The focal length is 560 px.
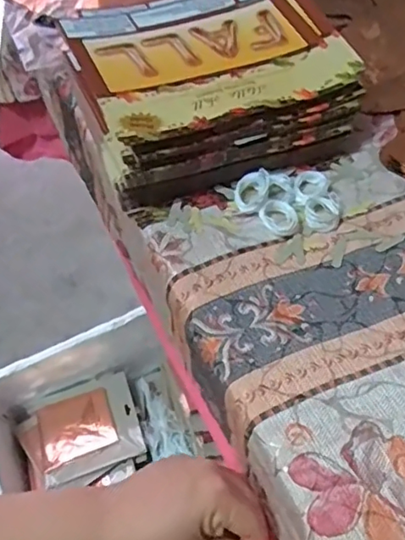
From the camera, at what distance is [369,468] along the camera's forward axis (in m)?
0.32

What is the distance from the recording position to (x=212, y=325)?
15.09 inches

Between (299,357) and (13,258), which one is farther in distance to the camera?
(13,258)

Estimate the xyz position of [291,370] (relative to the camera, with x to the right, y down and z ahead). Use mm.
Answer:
(59, 67, 363)

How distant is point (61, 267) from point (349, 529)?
3.755ft

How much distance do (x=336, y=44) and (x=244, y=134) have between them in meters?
0.12

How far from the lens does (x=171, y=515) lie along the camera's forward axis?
0.33 m

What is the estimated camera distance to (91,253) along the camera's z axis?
1341mm

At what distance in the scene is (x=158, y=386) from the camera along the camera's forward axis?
1063 millimetres

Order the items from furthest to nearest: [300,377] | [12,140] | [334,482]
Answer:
1. [12,140]
2. [300,377]
3. [334,482]

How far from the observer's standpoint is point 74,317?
1.29 meters

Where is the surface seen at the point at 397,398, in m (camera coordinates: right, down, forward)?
(0.126, 0.083, 0.348)

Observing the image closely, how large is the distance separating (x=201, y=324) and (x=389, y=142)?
0.793ft

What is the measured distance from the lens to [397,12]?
1.891 ft

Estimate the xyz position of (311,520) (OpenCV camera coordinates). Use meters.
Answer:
(0.062, 0.143, 0.306)

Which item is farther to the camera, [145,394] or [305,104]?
[145,394]

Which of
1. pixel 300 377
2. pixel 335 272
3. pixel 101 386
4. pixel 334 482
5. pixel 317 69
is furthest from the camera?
pixel 101 386

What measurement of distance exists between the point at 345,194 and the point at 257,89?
107 millimetres

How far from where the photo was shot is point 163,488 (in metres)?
0.34

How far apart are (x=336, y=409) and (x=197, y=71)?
0.926 ft

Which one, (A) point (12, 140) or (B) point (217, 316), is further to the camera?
(A) point (12, 140)

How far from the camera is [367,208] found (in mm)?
446

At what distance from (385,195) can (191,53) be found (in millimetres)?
195
